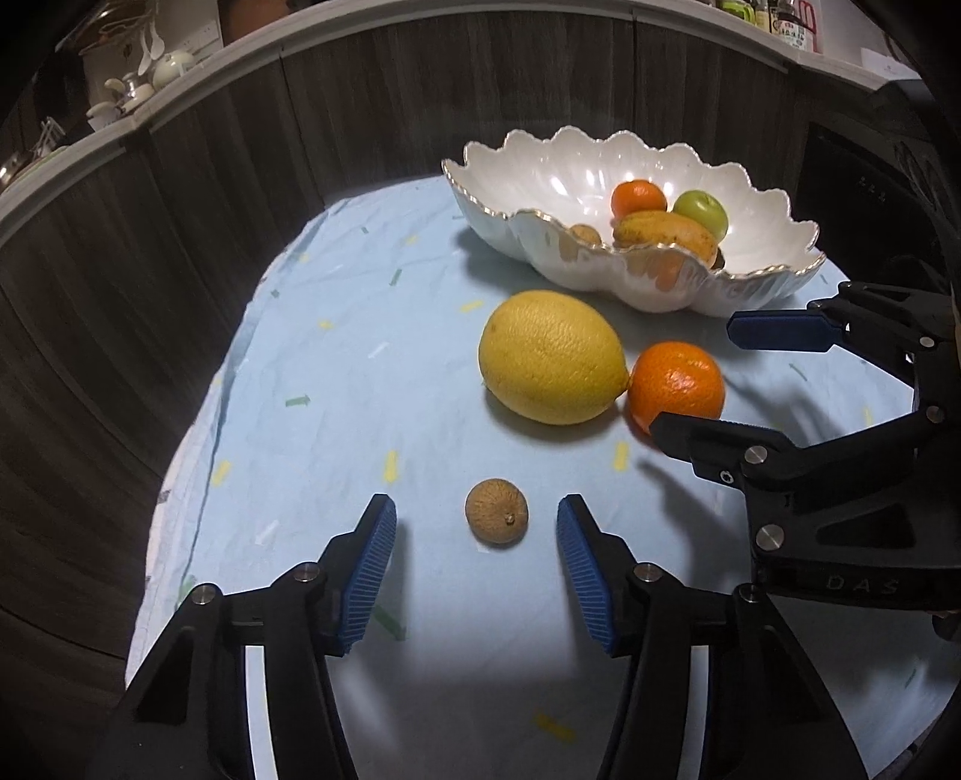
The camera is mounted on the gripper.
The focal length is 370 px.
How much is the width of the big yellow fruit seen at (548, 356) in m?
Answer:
About 0.06 metres
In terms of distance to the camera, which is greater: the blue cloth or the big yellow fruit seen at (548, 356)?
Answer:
The blue cloth
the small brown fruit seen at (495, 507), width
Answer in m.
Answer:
About 0.02 metres
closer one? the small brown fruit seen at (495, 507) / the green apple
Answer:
The small brown fruit
